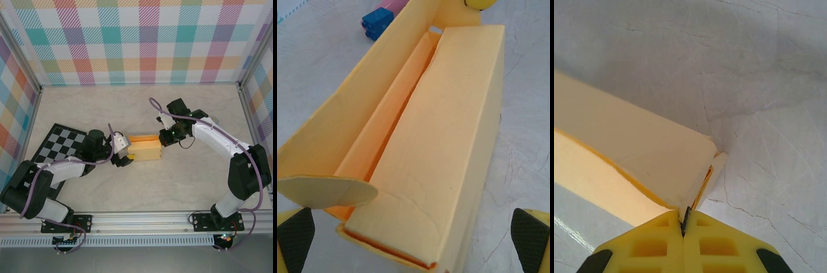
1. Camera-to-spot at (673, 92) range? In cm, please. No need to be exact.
21 centimetres.
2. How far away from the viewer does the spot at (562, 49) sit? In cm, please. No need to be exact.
23 centimetres.
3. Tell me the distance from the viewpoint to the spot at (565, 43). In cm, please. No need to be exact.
23 centimetres.
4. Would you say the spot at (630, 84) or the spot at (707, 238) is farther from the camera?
The spot at (630, 84).
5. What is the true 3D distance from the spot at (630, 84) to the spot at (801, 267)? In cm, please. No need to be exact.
22 centimetres.
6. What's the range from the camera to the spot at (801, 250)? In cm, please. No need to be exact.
19 centimetres.
